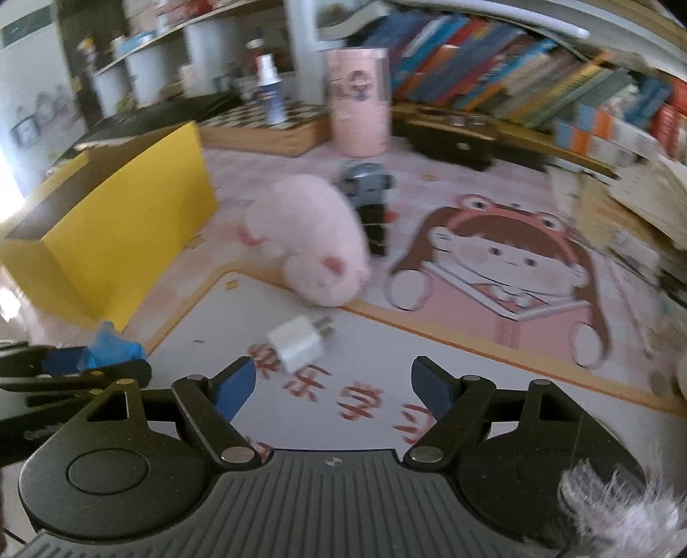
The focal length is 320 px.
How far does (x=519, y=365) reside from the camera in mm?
193

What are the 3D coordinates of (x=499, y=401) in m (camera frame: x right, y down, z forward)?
(0.048, 0.033, 0.078)

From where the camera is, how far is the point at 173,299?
27.0cm

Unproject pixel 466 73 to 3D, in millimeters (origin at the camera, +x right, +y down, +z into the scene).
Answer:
(231, -365, 427)

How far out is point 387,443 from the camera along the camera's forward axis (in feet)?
0.559

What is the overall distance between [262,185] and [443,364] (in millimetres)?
323

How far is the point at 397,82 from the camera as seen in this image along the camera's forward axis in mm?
503

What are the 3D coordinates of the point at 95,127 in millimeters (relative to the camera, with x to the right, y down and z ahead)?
(-1002, -666, 952)

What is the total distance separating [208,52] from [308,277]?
2.805 feet

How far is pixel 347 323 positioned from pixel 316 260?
5.4 cm

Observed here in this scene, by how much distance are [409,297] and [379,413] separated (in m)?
0.100

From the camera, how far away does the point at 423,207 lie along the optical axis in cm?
33.4

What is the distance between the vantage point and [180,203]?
1.007 ft

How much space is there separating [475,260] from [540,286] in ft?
0.217

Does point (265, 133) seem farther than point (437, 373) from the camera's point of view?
Yes

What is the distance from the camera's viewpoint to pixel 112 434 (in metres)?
0.053

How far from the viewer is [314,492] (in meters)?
0.047

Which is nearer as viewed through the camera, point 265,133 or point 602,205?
point 602,205

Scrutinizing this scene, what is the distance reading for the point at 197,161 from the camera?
0.318 m

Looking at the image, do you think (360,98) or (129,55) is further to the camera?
(129,55)

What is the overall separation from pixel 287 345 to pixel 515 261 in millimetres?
218

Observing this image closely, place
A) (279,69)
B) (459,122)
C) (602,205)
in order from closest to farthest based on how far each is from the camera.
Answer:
(602,205) → (459,122) → (279,69)

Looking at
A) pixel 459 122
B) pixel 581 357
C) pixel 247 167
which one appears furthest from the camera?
pixel 247 167
